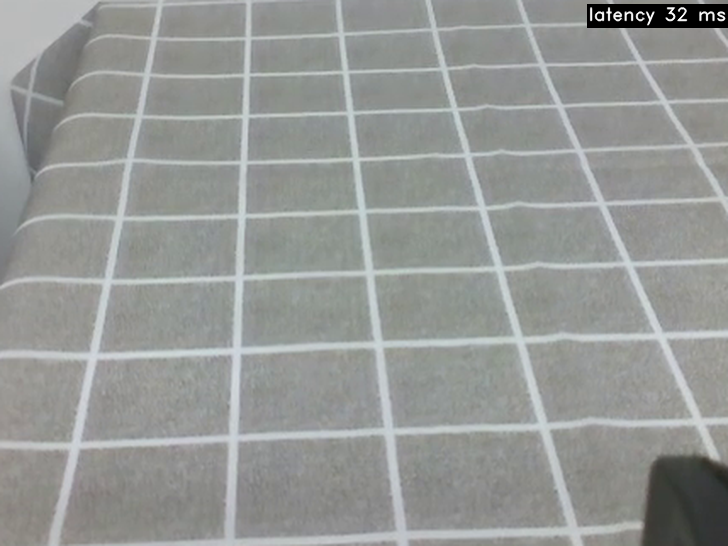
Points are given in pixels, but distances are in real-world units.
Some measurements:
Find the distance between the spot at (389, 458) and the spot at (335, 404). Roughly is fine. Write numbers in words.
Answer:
Three centimetres.
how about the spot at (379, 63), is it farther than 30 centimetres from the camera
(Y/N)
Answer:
Y.
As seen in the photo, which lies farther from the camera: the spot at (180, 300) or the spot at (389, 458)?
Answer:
The spot at (180, 300).
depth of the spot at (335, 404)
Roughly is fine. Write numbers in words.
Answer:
Thirty-three centimetres.
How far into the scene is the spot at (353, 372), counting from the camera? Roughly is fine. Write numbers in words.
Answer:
Thirty-five centimetres.
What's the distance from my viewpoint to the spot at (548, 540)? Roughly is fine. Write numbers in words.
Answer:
Twenty-nine centimetres.
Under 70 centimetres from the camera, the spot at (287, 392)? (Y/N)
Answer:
Y.
